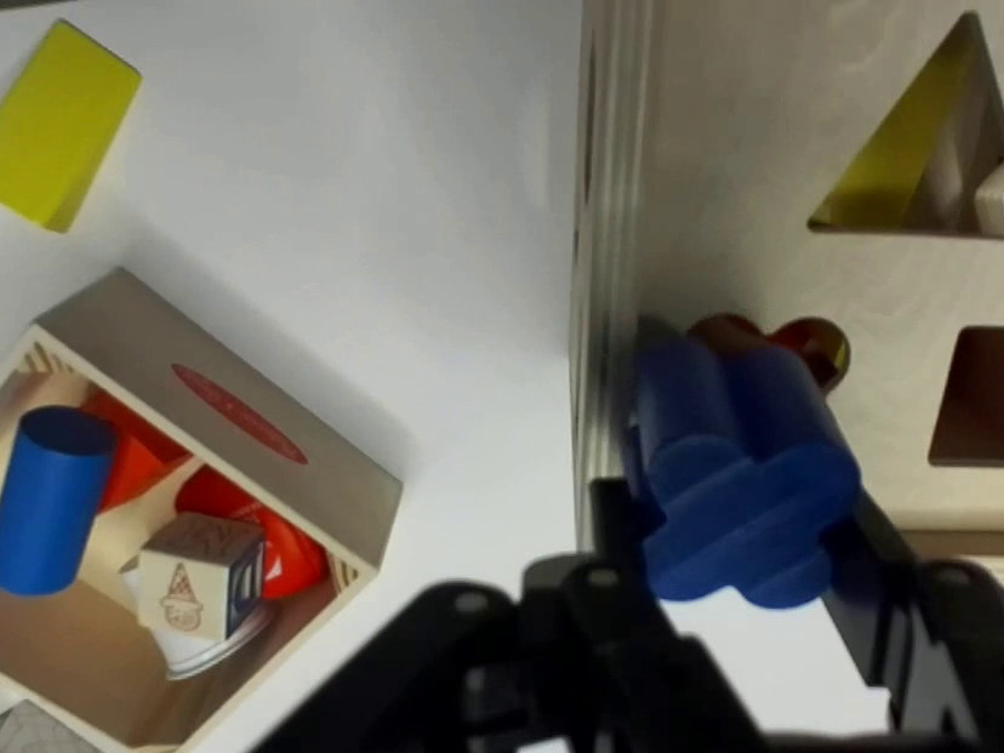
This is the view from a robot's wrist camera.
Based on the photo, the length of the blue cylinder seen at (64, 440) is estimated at 7 centimetres.
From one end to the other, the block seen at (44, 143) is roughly 6 centimetres.
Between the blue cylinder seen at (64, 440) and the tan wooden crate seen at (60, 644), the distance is 10 centimetres.
